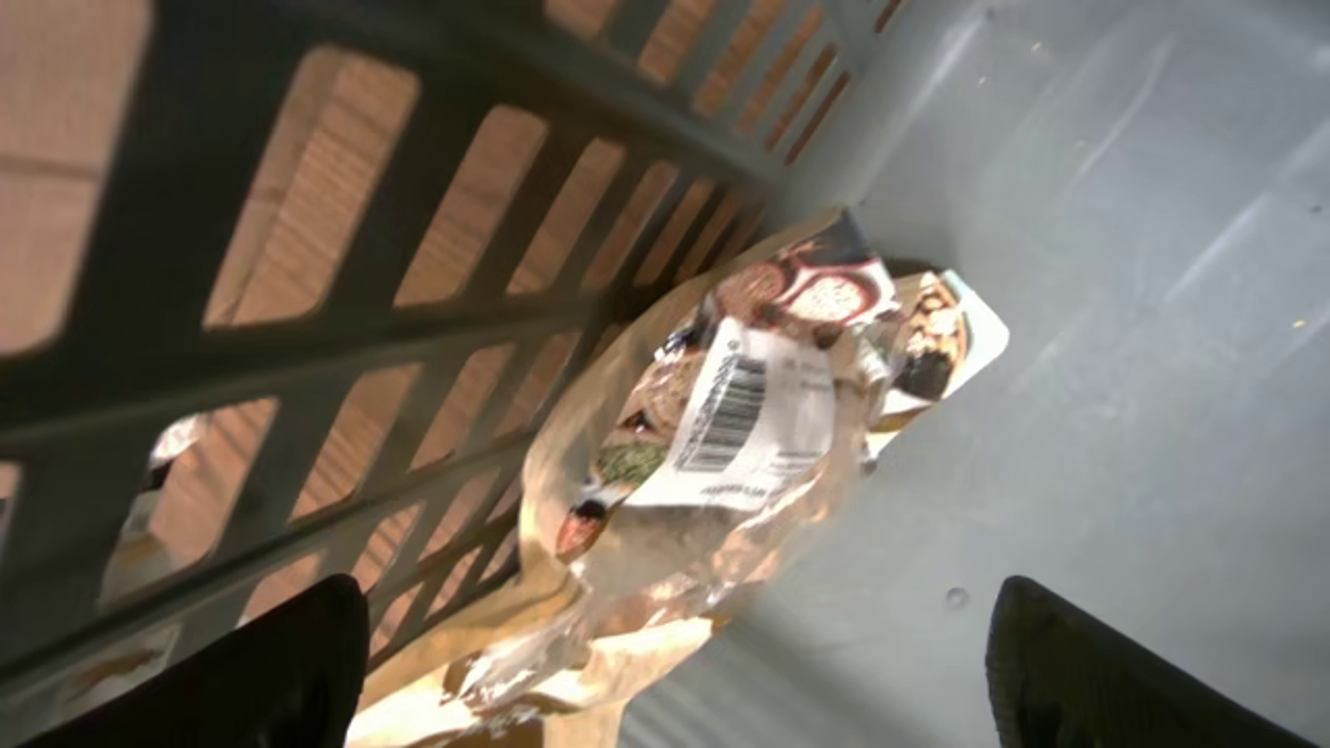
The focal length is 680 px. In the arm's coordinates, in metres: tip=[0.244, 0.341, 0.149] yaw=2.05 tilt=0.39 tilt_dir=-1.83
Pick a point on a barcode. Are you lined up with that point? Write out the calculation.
Barcode: at (736, 412)
Going straight down, the gripper lands at: (730, 494)
Error right in the image ≈ 0.003 m
Error up in the image ≈ 0.020 m
Image right, in the arm's axes = (cos(yaw), sin(yaw)) = (cos(2.05), sin(2.05)) = (-0.461, 0.887)
Image up, in the arm's axes = (-sin(yaw), cos(yaw)) = (-0.887, -0.461)
Move = error right × image right + error up × image up = 0.003 × (-0.461, 0.887) + 0.020 × (-0.887, -0.461) = (-0.019, -0.007) m
Goal = tip + move = (0.244, 0.341) + (-0.019, -0.007) = (0.225, 0.334) m
Length of the move = √((-0.019)² + (-0.007)²) = 0.02025 m
Lined up (within 0.02 m)? 0.02025 ≥ 0.02, so no
